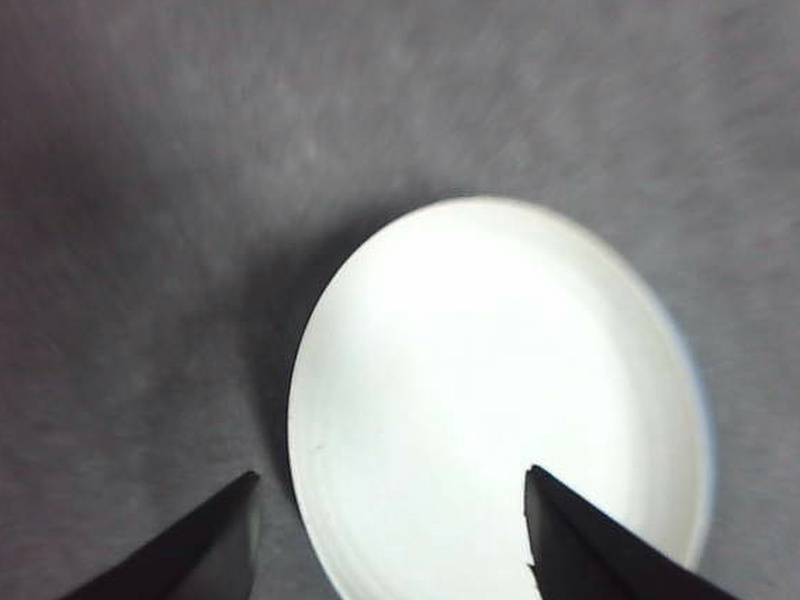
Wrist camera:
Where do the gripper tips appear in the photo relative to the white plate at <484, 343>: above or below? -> below
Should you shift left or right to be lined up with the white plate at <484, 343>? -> right
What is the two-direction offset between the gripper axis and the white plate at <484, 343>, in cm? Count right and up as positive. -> [4.0, -3.7]
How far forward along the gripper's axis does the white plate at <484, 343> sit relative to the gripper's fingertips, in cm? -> 17.2
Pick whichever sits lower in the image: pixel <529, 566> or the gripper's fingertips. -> pixel <529, 566>
